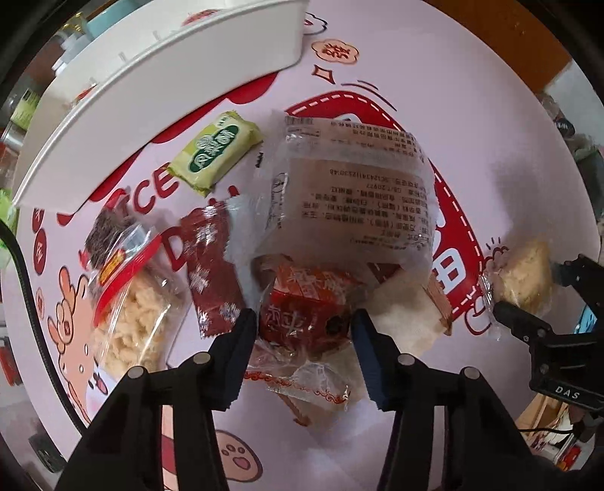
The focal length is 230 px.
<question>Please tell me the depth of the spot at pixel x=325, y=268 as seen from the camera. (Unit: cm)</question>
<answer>11.3</answer>
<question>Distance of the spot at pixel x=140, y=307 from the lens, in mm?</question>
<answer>119</answer>
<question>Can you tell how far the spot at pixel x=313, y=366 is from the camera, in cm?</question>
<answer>11.0</answer>
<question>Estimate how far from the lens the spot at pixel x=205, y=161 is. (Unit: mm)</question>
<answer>140</answer>
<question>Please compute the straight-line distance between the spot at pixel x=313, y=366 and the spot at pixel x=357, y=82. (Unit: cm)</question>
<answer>23.0</answer>
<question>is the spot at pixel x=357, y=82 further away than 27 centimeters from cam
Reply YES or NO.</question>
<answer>NO</answer>
